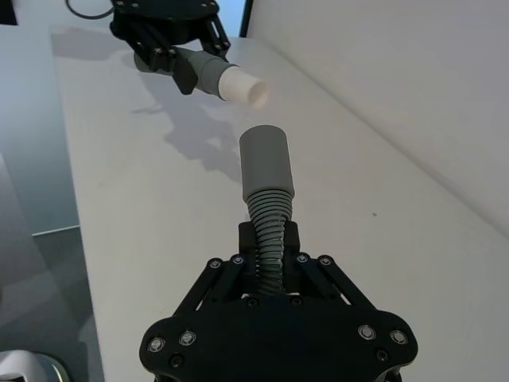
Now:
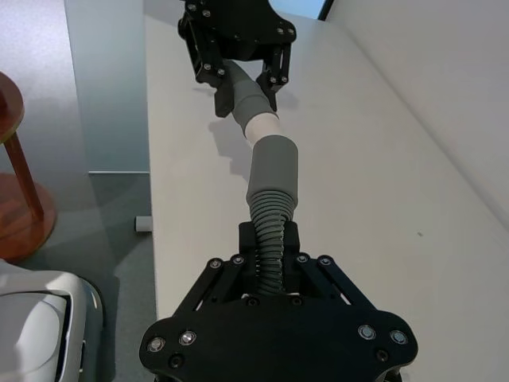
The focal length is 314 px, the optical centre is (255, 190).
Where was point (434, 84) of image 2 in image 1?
[357, 75]
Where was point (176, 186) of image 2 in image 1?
[116, 218]
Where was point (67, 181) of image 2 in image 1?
[8, 249]
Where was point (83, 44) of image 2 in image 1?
out of view
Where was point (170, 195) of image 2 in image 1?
[110, 229]
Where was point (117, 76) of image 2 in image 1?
[44, 127]
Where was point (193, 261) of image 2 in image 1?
[145, 293]
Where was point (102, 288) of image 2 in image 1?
[67, 358]
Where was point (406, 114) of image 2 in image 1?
[338, 106]
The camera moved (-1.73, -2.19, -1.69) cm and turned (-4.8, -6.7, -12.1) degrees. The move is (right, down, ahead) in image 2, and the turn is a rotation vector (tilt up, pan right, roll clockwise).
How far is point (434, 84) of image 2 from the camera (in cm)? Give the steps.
In image 1: (357, 75)
Lens distortion: small
With the camera's turn undone = (357, 75) rotated by (4.8, 6.7, 12.1) degrees = (431, 68)
Disparity in y = 68 - 84 = -16 px
Pixels from centre = 68 - 190 = -122 px
Depth = (focal length × move down - pixels from centre × move ahead) / disparity = (314 × (-2.19) - (-122) × (-1.69)) / (-16) = (-687.66 - 206.18) / (-16) = -893.84 / (-16) = 55.9 cm
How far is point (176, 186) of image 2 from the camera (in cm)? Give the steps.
In image 1: (116, 218)
Lens distortion: small
With the camera's turn undone = (116, 218) rotated by (4.8, 6.7, 12.1) degrees = (158, 166)
Disparity in y = 166 - 186 = -20 px
Pixels from centre = 166 - 190 = -24 px
Depth = (focal length × move down - pixels from centre × move ahead) / disparity = (314 × (-2.19) - (-24) × (-1.69)) / (-20) = (-687.66 - 40.56) / (-20) = -728.22 / (-20) = 36.4 cm
